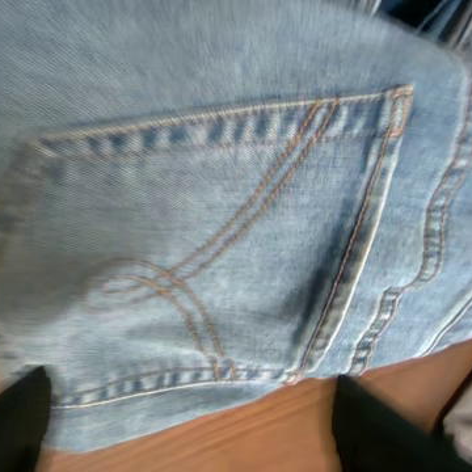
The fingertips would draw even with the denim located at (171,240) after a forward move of 8 centimeters.
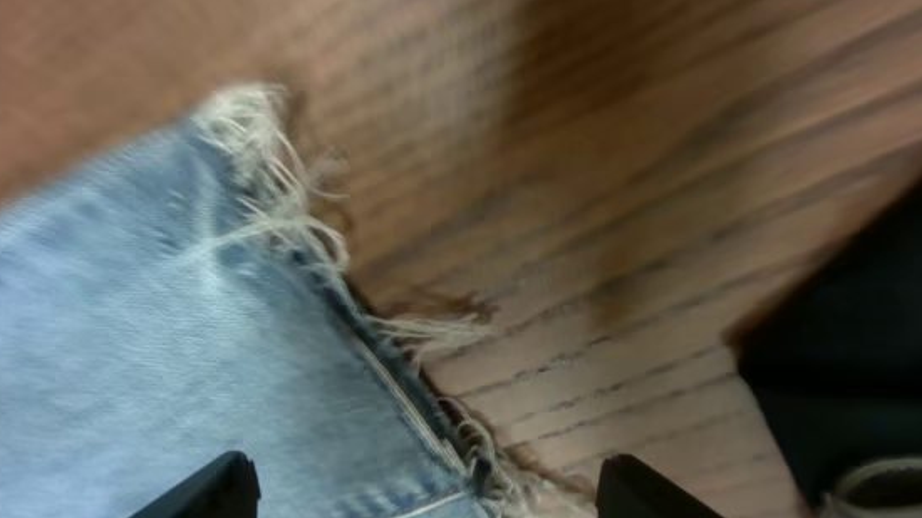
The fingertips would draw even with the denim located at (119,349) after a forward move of 5 centimeters.
